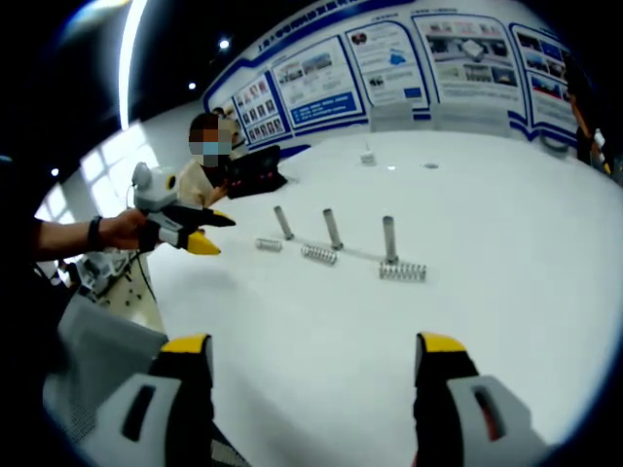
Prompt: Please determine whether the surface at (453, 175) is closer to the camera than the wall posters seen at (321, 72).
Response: yes

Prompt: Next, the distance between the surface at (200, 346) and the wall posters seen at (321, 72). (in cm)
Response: approx. 269.4 centimeters

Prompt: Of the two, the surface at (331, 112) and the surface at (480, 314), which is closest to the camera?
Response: the surface at (480, 314)

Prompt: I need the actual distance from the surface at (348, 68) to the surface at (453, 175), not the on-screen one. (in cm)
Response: approx. 216.1 centimeters

